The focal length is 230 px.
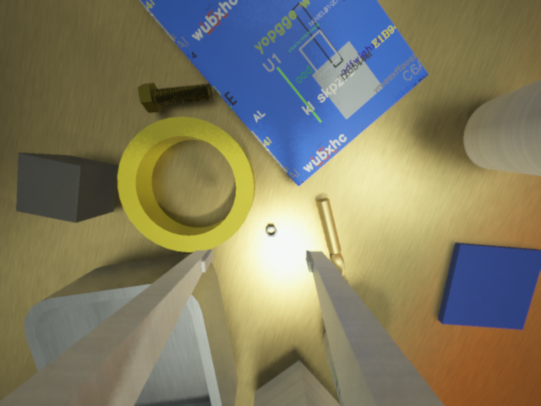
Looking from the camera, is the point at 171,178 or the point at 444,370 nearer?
the point at 171,178

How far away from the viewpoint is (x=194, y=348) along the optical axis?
21.7cm

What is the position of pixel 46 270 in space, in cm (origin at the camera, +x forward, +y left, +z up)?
(20.6, 20.4, -6.1)

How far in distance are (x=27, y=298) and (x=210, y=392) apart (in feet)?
0.635

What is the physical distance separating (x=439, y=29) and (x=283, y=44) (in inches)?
4.91

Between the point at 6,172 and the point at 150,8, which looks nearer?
the point at 150,8

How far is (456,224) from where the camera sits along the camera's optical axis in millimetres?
204

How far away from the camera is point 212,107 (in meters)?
0.185

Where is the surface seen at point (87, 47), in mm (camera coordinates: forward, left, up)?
(177, 143, 122)

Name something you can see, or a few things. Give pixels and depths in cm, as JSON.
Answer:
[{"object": "bin", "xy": [181, 348], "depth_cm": 21.7}, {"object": "tile", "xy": [489, 286], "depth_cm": 20.7}, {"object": "book", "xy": [296, 68], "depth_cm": 17.1}, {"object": "block", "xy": [65, 186], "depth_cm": 15.4}, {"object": "nut", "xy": [271, 234], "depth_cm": 20.0}, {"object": "bolt", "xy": [172, 96], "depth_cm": 17.1}]

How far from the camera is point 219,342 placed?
0.186 m

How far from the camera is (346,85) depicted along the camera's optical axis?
0.174 metres

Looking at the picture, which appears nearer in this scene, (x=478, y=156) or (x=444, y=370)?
(x=478, y=156)

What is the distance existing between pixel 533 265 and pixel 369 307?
150 millimetres

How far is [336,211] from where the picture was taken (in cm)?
20.1

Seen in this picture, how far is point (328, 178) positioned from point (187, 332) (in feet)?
0.640

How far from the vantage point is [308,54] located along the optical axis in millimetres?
170

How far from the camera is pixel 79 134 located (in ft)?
0.615
